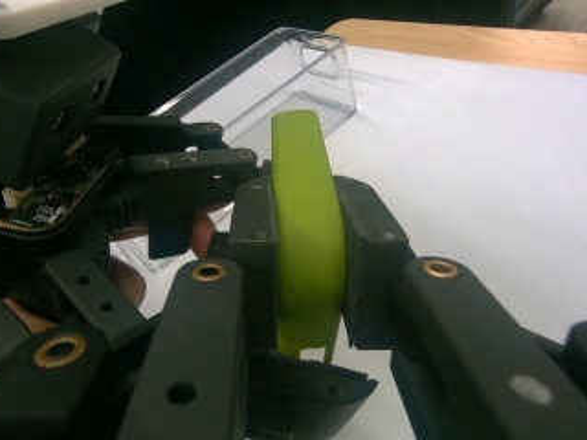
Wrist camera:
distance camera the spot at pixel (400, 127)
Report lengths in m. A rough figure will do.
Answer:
0.37 m
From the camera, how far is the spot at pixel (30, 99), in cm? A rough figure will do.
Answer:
9 cm
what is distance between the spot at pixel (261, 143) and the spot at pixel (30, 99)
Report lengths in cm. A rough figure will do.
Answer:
31 cm
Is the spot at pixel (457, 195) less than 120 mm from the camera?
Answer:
No
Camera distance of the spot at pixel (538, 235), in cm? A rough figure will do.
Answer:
25 cm
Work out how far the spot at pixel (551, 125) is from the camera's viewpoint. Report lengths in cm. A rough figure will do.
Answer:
31 cm
